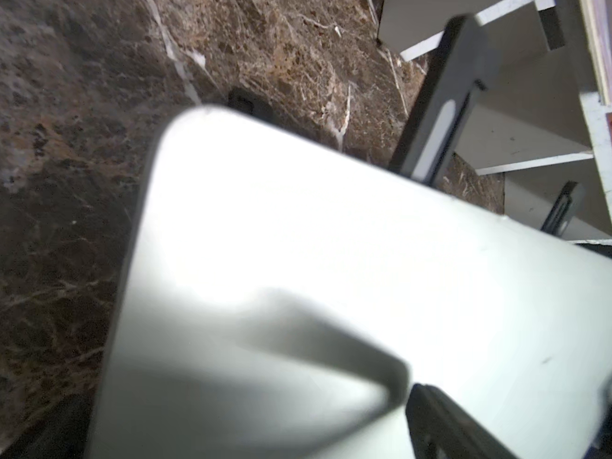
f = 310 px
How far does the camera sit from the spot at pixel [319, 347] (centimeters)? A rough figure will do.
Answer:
8 centimeters
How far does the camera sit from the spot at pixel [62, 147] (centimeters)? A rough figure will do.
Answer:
11 centimeters
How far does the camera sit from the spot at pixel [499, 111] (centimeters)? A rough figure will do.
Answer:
40 centimeters
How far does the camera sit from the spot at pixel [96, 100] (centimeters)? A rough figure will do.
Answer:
12 centimeters
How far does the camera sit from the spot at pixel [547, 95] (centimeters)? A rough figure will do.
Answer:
37 centimeters
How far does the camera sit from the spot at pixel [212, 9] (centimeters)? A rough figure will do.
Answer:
17 centimeters
